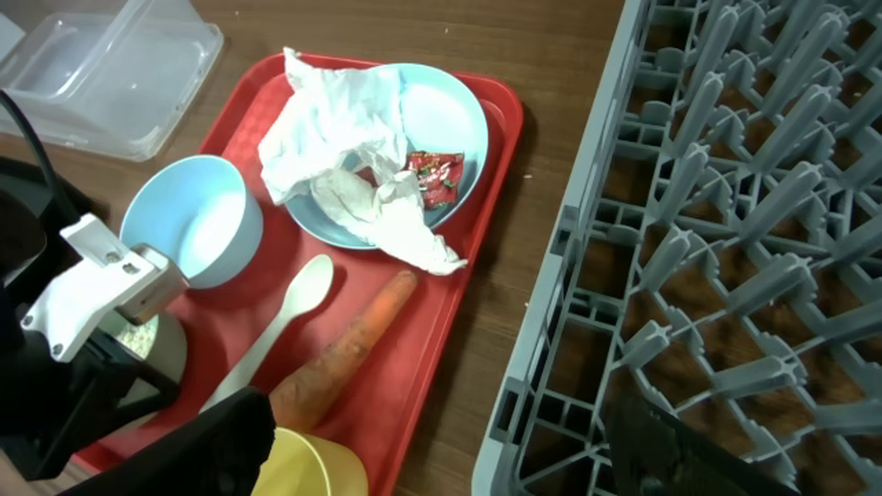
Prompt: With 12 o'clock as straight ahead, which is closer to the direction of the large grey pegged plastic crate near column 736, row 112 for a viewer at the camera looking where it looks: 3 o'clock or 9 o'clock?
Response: 3 o'clock

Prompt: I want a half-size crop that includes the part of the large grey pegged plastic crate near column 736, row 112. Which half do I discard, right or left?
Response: Left

